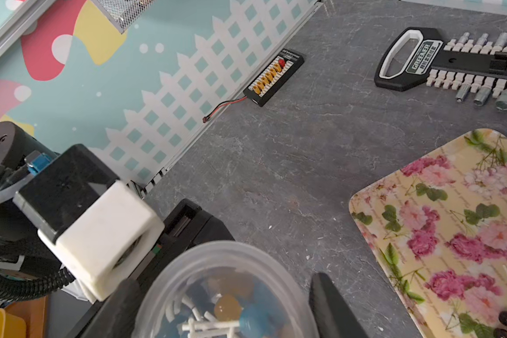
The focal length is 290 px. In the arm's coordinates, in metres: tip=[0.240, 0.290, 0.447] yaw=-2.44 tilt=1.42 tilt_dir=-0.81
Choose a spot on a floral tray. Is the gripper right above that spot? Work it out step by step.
Floral tray: at (470, 217)
Going straight down, the gripper lands at: (218, 303)
Error right in the picture ≈ 0.208 m
Error up in the picture ≈ 0.188 m
Picture right, in the arm's axes = (cos(yaw), sin(yaw)) = (cos(-2.44), sin(-2.44)) = (-0.764, -0.645)
Picture up, in the arm's axes = (-sin(yaw), cos(yaw)) = (0.645, -0.764)
Move = error right × picture right + error up × picture up = 0.208 × (-0.764, -0.645) + 0.188 × (0.645, -0.764) = (-0.038, -0.278) m
Target = tip + move = (0.240, 0.290) + (-0.038, -0.278) = (0.202, 0.012) m
Distance to move = √((-0.038)² + (-0.278)²) = 0.281 m
Lined up (within 0.02 m)? 0.281 ≥ 0.02, so no
